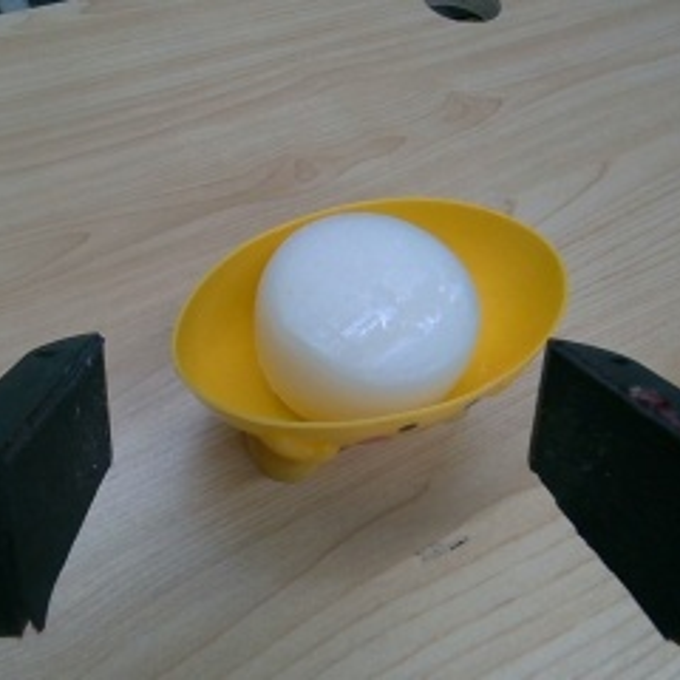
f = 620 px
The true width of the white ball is 6.3 cm.
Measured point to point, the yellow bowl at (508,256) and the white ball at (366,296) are 6.5 cm apart.
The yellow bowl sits 20.5 cm from the camera.
